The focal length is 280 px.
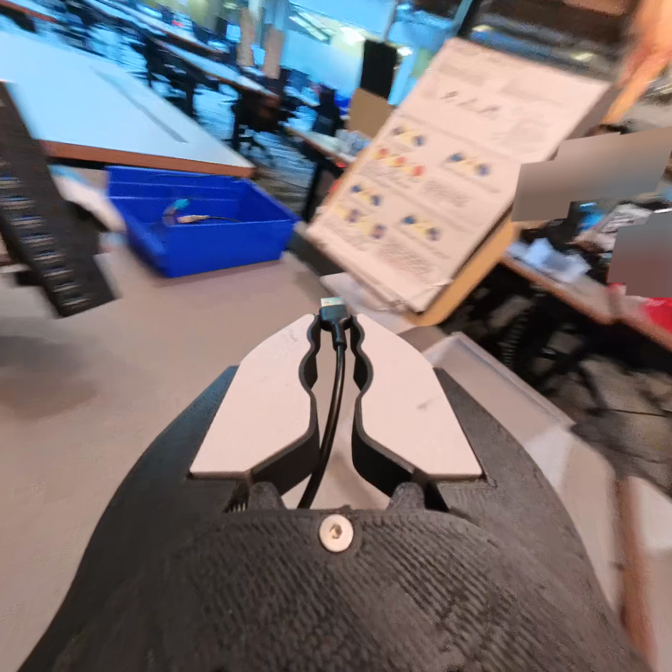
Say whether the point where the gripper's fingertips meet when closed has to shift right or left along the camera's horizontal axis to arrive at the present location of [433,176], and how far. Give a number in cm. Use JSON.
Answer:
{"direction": "right", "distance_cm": 17.4}

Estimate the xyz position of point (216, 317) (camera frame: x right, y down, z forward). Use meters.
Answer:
(-0.199, -0.030, 0.468)

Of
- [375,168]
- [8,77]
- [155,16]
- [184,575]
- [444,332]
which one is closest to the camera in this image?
[184,575]

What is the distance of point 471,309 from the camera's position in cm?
217.3

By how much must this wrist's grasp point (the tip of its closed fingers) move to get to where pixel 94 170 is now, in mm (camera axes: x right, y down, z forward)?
(-578, -389, 531)

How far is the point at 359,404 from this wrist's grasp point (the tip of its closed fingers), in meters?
0.069

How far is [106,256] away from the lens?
1.573ft

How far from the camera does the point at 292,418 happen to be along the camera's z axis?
7.6 cm

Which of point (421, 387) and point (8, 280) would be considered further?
point (8, 280)

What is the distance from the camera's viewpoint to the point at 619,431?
1994 millimetres

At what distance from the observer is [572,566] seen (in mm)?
49

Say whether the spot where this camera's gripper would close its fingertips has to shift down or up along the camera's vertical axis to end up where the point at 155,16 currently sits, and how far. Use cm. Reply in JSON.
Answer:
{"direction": "up", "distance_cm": 464.5}

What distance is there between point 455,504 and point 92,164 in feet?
3.276

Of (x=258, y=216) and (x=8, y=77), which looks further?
(x=8, y=77)

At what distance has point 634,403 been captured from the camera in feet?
7.884

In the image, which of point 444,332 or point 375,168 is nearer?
point 375,168

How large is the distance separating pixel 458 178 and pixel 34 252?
22.02 inches

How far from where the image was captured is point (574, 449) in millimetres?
545

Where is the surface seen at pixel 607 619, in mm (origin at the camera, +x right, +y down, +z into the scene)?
(42, 44, 44)

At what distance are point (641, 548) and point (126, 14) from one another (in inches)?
242.97

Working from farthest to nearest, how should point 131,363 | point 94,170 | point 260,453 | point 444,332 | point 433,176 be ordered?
point 444,332, point 94,170, point 433,176, point 131,363, point 260,453

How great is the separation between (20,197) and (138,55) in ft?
21.115

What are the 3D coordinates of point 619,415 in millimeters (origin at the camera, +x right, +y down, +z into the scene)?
(2164, 608, 2153)

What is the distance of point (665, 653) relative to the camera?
314mm

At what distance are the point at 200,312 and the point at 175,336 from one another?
6.6 cm

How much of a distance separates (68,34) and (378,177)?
21.790ft

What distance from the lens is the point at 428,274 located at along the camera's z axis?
49.2cm
